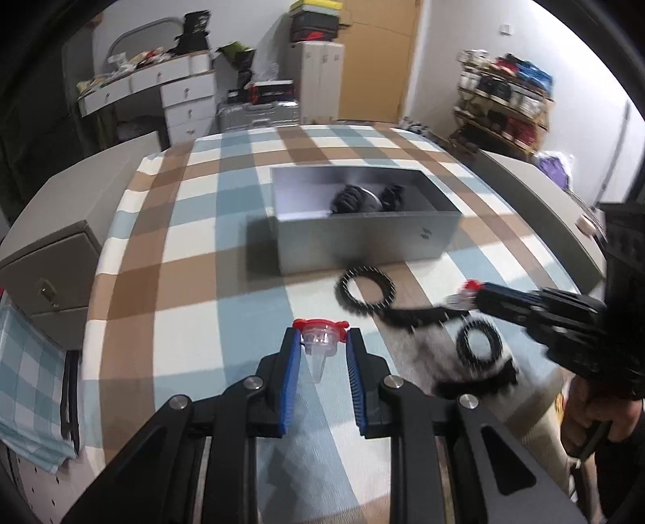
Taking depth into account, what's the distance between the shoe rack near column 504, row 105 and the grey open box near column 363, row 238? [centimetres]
155.6 centimetres
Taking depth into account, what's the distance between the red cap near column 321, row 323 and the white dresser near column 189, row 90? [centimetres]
167.4 centimetres
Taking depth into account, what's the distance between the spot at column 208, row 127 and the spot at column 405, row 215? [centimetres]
163.0 centimetres
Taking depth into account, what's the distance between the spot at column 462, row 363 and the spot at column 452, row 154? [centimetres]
184.3 centimetres
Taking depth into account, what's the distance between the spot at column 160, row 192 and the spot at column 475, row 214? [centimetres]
50.8 centimetres
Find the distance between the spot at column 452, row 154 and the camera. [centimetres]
150.6 centimetres
